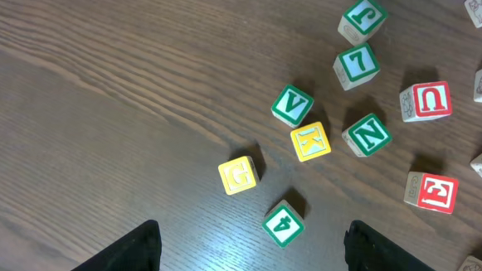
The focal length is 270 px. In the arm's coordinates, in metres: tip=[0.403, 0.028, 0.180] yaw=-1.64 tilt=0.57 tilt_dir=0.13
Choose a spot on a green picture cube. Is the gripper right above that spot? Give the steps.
Green picture cube: pixel (294, 103)
Spot straight below the gripper: (271, 191)
Error right in the image ≈ 0.022 m
Error up in the image ≈ 0.085 m
Image right, in the arm's axes = (cos(yaw), sin(yaw)) = (cos(-1.64), sin(-1.64)) = (-0.069, -0.998)
Image up, in the arm's axes = (-sin(yaw), cos(yaw)) = (0.998, -0.069)
Move = error right * image right + error up * image up = 0.022 * (-0.069, -0.998) + 0.085 * (0.998, -0.069) = (0.083, -0.028) m
New position = tip + move = (0.403, 0.028) + (0.083, -0.028) = (0.486, 0.000) m
Length of the move = sqrt(0.083^2 + (-0.028)^2) = 0.088 m
Lined up (within 0.02 m)? 0.088 >= 0.02, so no
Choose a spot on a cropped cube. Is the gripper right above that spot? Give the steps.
Cropped cube: pixel (363, 17)
Spot straight below the gripper: (271, 191)
Error right in the image ≈ 0.087 m
Error up in the image ≈ 0.164 m
Image right, in the arm's axes = (cos(yaw), sin(yaw)) = (cos(-1.64), sin(-1.64)) = (-0.069, -0.998)
Image up, in the arm's axes = (-sin(yaw), cos(yaw)) = (0.998, -0.069)
Move = error right * image right + error up * image up = 0.087 * (-0.069, -0.998) + 0.164 * (0.998, -0.069) = (0.158, -0.098) m
New position = tip + move = (0.403, 0.028) + (0.158, -0.098) = (0.561, -0.070) m
Length of the move = sqrt(0.158^2 + (-0.098)^2) = 0.186 m
Lined up (within 0.02 m)? 0.186 >= 0.02, so no
